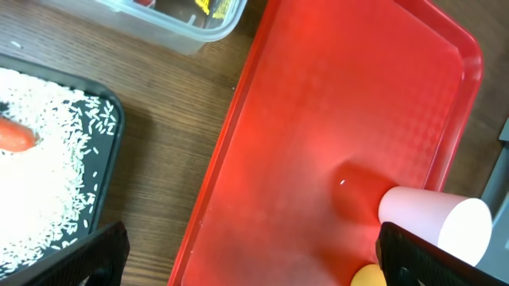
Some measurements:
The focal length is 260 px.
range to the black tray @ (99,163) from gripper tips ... 17.1 cm
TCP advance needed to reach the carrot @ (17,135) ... 9.0 cm
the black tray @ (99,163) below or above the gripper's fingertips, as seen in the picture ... Above
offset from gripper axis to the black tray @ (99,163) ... Left by 12.6 cm; down by 3.5 cm
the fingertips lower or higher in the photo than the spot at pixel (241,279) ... Higher
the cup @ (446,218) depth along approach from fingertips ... 11.0 cm
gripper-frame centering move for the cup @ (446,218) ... Right by 17.7 cm; down by 9.3 cm
